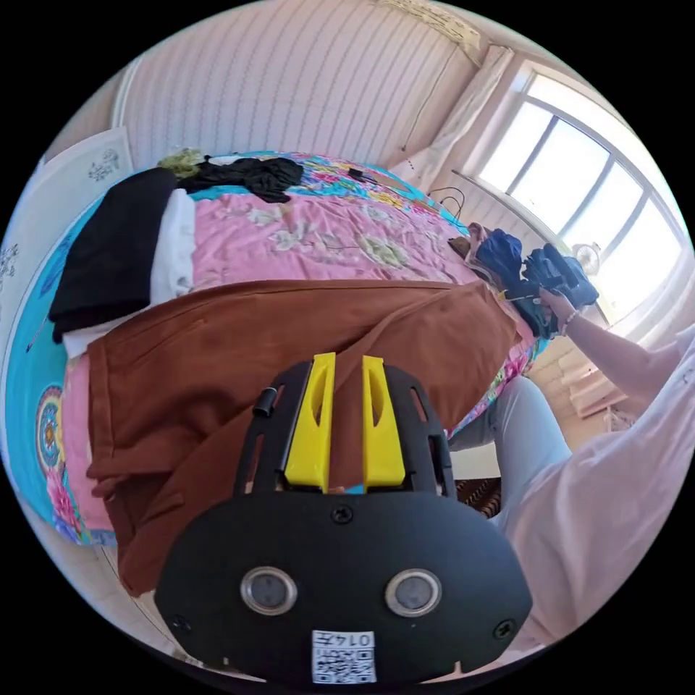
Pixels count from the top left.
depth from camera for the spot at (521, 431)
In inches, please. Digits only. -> 15.7
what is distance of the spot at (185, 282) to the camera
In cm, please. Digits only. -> 28.7
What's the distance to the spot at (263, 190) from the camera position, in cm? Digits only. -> 59.1
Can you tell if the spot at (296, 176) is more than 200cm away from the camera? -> no
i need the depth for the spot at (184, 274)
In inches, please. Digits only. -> 10.9
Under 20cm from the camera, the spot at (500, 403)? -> no
